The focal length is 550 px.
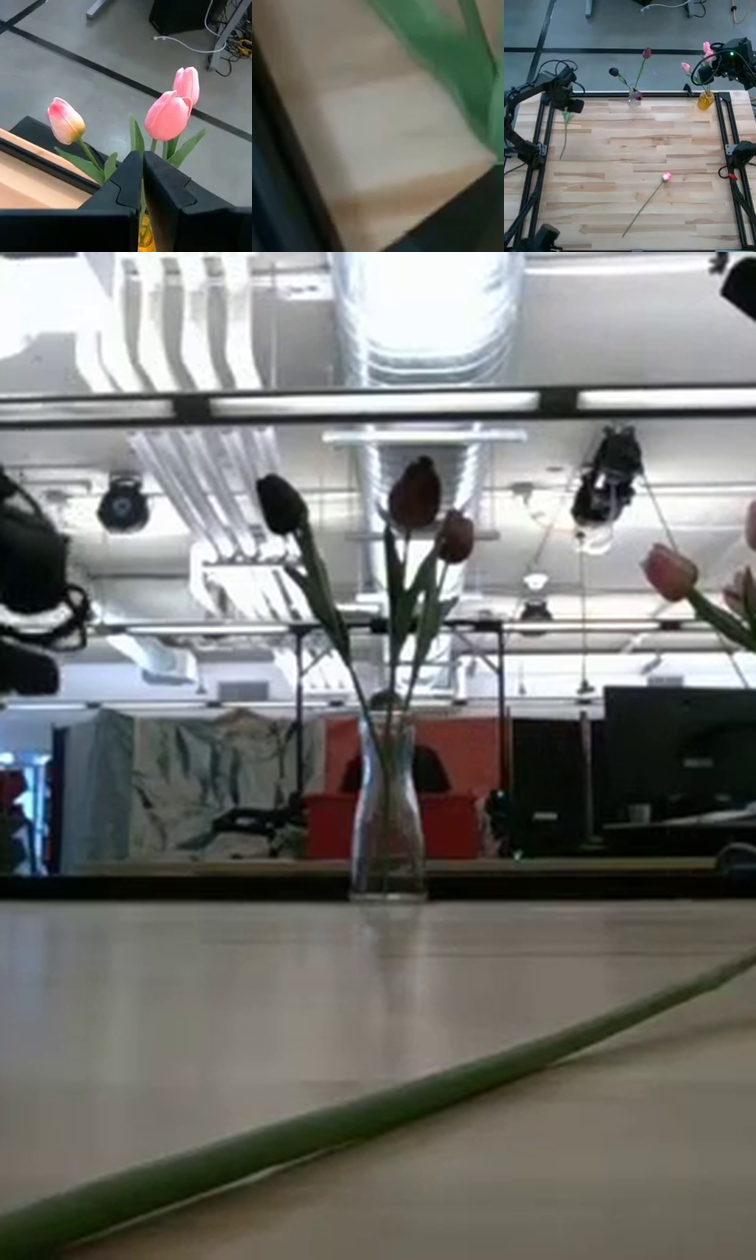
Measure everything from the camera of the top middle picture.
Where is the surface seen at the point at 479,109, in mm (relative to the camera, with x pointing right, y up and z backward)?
(32, 5, -176)

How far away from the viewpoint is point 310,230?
203 millimetres

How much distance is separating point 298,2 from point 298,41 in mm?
13

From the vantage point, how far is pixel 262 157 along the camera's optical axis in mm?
193

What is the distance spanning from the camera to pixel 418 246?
74 millimetres

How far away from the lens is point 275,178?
0.640ft

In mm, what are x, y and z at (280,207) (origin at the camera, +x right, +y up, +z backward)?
(-30, -26, -197)

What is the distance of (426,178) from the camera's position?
19.3 centimetres

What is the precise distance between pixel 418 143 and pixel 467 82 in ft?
0.096

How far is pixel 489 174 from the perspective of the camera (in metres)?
0.100

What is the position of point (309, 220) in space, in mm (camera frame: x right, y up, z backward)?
(-21, -32, -203)

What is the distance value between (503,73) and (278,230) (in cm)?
9.0

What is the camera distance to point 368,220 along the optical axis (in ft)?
0.675

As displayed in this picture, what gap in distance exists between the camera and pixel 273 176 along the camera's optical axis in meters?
0.195

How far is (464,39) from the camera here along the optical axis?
169mm
